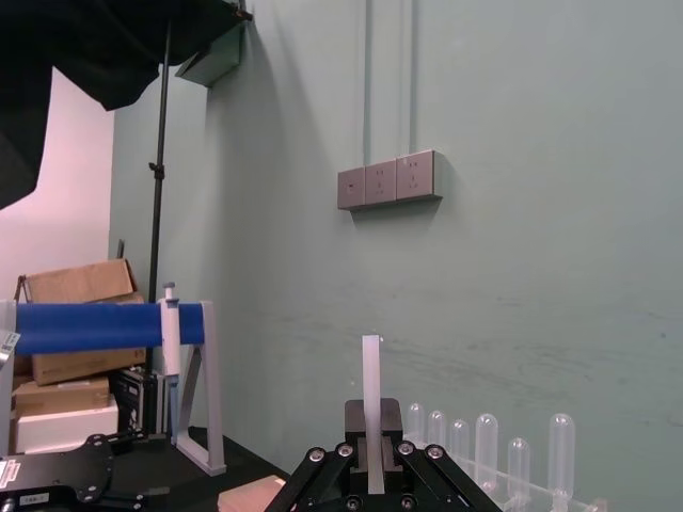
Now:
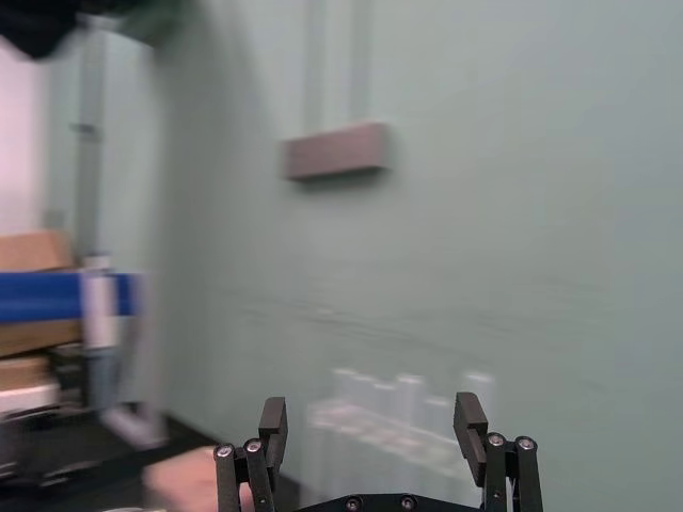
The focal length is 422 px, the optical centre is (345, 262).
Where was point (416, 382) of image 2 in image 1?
[490, 421]
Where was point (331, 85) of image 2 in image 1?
[384, 118]
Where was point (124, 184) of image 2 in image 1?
[185, 216]
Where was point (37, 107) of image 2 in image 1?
[109, 148]
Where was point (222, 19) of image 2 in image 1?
[277, 60]
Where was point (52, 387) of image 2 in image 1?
[114, 410]
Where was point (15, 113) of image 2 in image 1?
[91, 154]
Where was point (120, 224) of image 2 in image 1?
[181, 254]
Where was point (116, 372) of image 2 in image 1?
[183, 399]
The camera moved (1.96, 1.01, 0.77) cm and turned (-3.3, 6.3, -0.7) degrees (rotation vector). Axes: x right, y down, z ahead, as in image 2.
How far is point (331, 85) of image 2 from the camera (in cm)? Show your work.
In image 1: (384, 118)
Lens distortion: small
Without the rotation = (384, 118) rotated by (3.3, -6.3, 0.7) degrees = (340, 91)
Shift in x = 340 - 331 = 9 px, too small to triangulate
Depth by eye: about 90.8 cm
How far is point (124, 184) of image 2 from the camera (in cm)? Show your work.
In image 1: (185, 216)
Lens distortion: small
Without the rotation = (185, 216) rotated by (3.3, -6.3, 0.7) degrees = (129, 186)
Shift in x = 129 - 124 = 5 px, too small to triangulate
Depth by eye: about 158.3 cm
